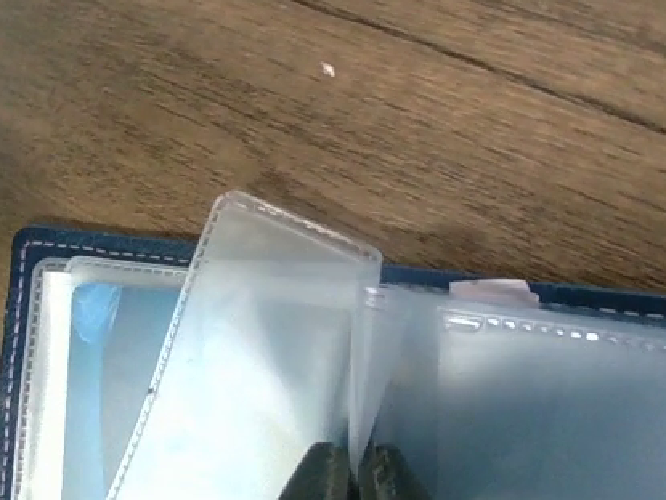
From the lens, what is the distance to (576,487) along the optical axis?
86 mm

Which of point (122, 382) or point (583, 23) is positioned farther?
point (122, 382)

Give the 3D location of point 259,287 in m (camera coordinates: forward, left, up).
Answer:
(0.104, 0.012, -0.006)

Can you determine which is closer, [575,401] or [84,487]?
[575,401]

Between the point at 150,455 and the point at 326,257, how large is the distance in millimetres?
49

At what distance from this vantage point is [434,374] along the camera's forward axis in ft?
0.306

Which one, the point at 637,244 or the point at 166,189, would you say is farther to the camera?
the point at 166,189

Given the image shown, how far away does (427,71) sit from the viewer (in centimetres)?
9.9

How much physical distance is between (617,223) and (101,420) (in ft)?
0.315

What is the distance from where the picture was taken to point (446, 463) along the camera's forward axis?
0.093m

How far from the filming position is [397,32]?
0.101 metres

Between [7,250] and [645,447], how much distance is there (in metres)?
0.121

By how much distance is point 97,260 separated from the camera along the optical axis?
0.120m

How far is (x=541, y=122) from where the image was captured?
3.68 inches

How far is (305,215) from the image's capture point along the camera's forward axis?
0.349ft

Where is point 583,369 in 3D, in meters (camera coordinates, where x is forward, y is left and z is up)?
(0.087, -0.035, -0.017)

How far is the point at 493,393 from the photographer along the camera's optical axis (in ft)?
0.297

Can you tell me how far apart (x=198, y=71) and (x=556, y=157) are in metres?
0.064

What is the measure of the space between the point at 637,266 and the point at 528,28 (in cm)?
3.9

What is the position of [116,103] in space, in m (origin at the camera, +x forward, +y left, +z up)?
(0.119, 0.041, 0.028)

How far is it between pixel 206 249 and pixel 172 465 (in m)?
0.039
